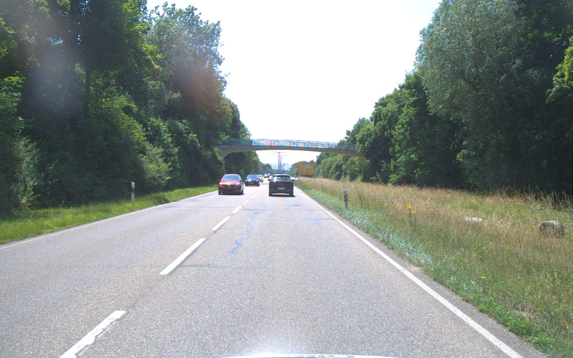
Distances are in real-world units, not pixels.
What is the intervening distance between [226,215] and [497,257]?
10955 millimetres

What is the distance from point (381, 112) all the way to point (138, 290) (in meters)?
70.9

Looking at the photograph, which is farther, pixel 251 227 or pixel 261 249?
pixel 251 227

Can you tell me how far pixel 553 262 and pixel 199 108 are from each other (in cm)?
5060

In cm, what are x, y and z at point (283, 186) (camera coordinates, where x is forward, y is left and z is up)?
(3307, 51, -69)

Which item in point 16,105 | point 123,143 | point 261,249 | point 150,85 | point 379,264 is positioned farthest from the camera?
point 150,85

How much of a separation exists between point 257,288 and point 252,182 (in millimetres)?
56699

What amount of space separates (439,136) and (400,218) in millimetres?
30706

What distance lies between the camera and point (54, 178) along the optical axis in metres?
20.8

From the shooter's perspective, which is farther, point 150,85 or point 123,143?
point 150,85

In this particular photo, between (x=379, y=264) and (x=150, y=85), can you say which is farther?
(x=150, y=85)

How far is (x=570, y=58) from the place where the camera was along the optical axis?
1772 centimetres

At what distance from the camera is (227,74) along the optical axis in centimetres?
6152

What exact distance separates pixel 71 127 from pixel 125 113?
11277mm

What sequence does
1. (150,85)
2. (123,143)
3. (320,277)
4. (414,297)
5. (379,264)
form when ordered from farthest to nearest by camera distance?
(150,85), (123,143), (379,264), (320,277), (414,297)

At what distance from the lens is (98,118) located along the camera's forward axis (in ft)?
106

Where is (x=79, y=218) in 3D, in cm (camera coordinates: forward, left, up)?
(1441, 632, -120)

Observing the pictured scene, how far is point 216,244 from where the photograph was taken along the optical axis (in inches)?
409

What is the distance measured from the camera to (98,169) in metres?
26.9

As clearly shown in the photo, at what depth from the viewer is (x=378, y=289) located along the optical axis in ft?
21.5

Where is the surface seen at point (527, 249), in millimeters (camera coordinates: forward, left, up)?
(8474, -4161, -1224)

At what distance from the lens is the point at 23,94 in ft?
74.9

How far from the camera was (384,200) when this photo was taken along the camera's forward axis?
1950 centimetres
